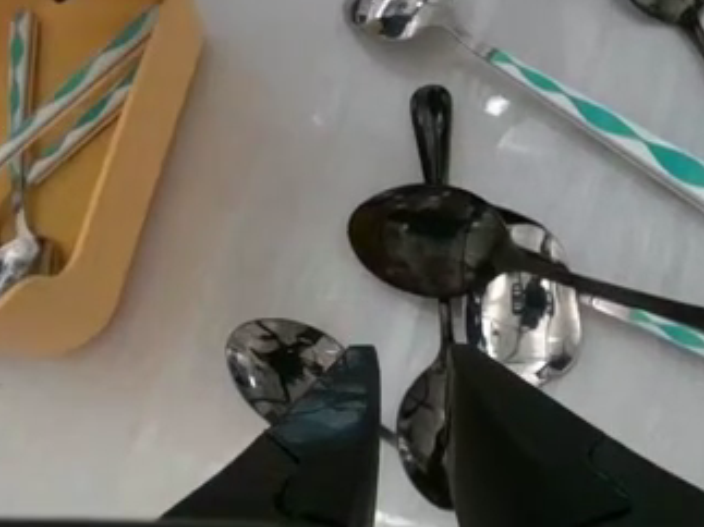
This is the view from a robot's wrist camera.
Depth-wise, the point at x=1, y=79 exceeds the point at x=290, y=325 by 0.08m.
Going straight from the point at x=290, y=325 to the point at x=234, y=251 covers 0.05m.
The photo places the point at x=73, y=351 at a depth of 0.31m.
